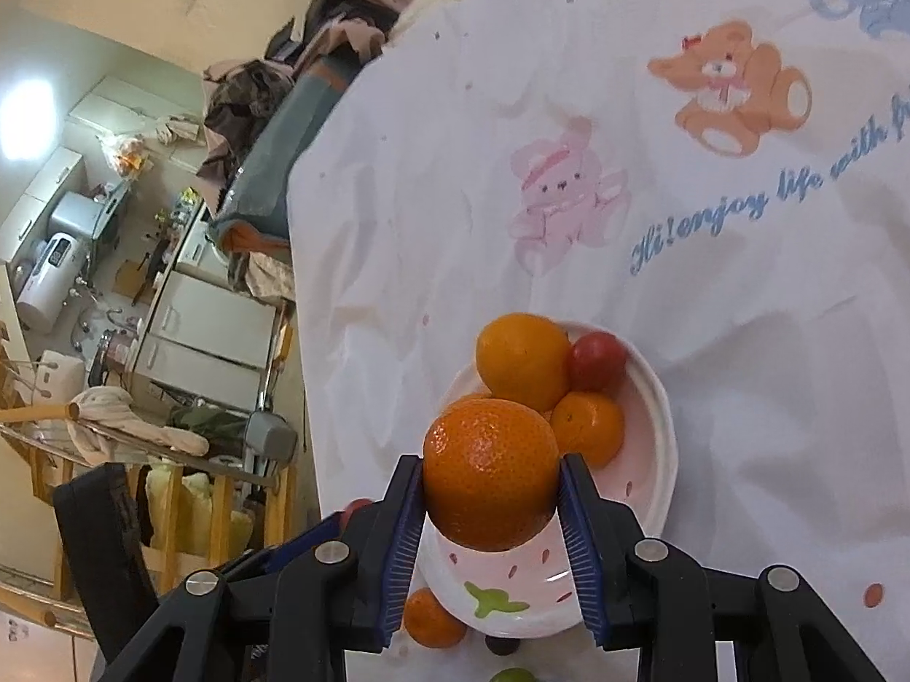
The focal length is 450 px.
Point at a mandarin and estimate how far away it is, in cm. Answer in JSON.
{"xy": [489, 471], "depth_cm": 10.5}
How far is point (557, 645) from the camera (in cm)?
21.3
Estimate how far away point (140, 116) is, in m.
2.06
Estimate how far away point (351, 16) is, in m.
0.87
